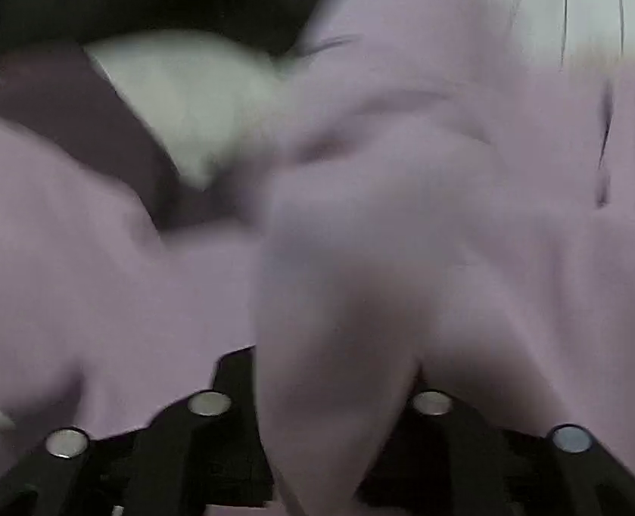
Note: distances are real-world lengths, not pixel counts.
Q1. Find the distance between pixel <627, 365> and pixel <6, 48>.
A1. I'd say 62.3 cm.

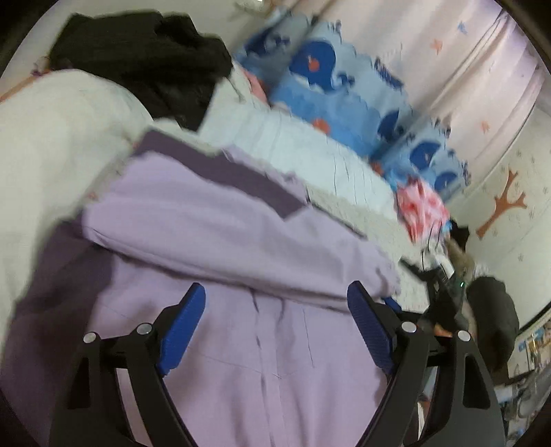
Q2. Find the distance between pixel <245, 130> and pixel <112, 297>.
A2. I'd say 57.6 cm.

